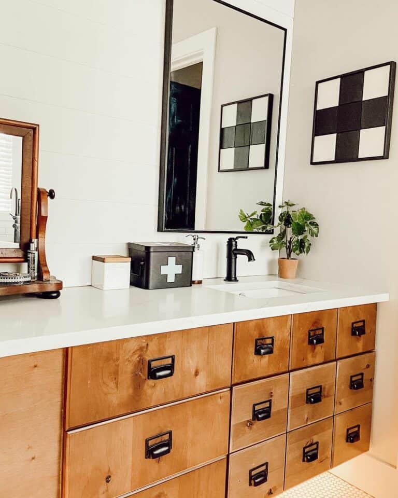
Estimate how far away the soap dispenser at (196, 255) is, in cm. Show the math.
Edges: (195, 233), (201, 284)
Physical span ≈ 21.2 cm
Span in the image = √((201 - 195)² + (284 - 233)²) = 51 px
Focal length ≈ 460 px
Depth = focal length × physical span / span in the image = 460 × 21.2 / 51 = 191.2 cm
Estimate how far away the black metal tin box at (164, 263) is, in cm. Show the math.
Edges: (130, 265), (192, 265)
Physical span ≈ 23.7 cm
Span in the image = 192 - 130 = 62 px
Depth = focal length × physical span / span in the image = 460 × 23.7 / 62 = 175.8 cm
